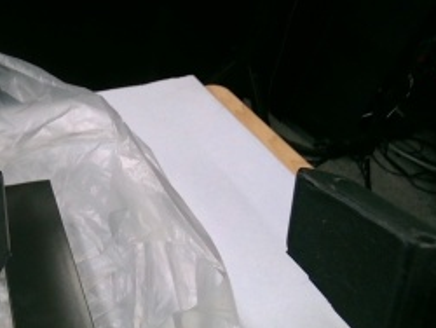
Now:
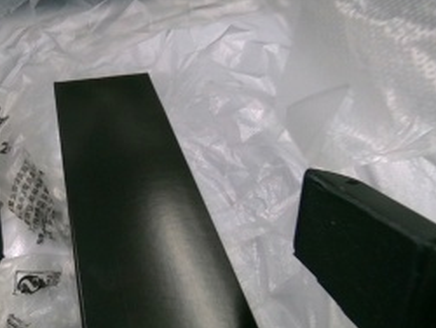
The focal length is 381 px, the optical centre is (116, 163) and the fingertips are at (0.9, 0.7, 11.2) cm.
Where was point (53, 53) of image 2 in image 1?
out of view
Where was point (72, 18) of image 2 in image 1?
[2, 134]
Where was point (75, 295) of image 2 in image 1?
[8, 313]
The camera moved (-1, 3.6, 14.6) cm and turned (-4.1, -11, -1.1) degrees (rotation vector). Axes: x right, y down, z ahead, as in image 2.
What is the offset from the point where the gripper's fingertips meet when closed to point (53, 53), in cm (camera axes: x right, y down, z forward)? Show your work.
In image 1: out of view, so can't triangulate
Estimated depth: about 23.1 cm
Right of the camera = (x - centre x) * depth / focal length = (53 - 116) * 23.1 / 381 = -3.8 cm
Down from the camera = (y - centre y) * depth / focal length = (53 - 163) * 23.1 / 381 = -6.7 cm
Offset = (right, down, depth) - fingertips = (-3.8, -6.7, 23.1) - (0.9, 0.7, 11.2) = (-4.7, -7.4, 11.9) cm
Is that point where the fingertips would close? no
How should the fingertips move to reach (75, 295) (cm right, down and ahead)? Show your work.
In image 1: (8, 313)
Lens distortion: small, but the shift is too small to rely on once the turn is undone
Estimated depth: about 16.6 cm
Right of the camera = (x - centre x) * depth / focal length = (75 - 116) * 16.6 / 381 = -1.8 cm
Down from the camera = (y - centre y) * depth / focal length = (295 - 163) * 16.6 / 381 = 5.8 cm
Offset = (right, down, depth) - fingertips = (-1.8, 5.8, 16.6) - (0.9, 0.7, 11.2) = (-2.7, 5.1, 5.4) cm
Is that point where the fingertips would close? no
